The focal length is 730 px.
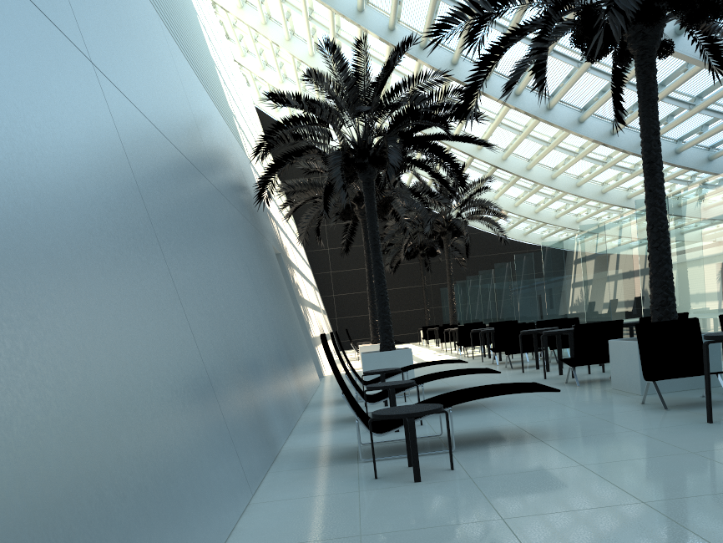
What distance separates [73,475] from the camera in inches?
101

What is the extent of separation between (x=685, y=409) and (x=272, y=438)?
4.15m

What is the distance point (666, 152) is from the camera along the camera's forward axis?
69.2 feet

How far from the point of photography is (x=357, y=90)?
47.0ft

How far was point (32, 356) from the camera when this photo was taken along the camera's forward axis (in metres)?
2.65

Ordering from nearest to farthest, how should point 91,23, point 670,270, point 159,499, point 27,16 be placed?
point 159,499 < point 27,16 < point 91,23 < point 670,270

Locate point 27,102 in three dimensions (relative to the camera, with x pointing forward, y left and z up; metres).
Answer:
(3.77, 1.60, 0.79)

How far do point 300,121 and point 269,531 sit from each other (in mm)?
11504

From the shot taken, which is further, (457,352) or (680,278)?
(457,352)

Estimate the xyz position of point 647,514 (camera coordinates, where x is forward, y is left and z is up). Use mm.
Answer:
(3750, -1555, -1299)

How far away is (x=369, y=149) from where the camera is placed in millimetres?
14850

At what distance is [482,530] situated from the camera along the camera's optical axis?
12.5 ft

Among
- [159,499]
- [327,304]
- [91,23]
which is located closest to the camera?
[159,499]

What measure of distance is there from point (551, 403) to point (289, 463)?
3693 mm

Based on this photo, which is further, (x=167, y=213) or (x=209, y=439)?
(x=167, y=213)

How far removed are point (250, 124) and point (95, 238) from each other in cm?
2403

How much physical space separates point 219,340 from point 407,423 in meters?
1.80

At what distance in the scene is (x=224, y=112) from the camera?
16.9m

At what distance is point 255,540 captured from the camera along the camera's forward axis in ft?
13.4

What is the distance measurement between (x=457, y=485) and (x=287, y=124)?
1099 centimetres

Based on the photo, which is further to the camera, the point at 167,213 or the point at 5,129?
the point at 167,213

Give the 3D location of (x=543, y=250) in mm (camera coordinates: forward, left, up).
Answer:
(17172, -4213, 475)

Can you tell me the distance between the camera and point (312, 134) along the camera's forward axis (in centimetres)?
1423
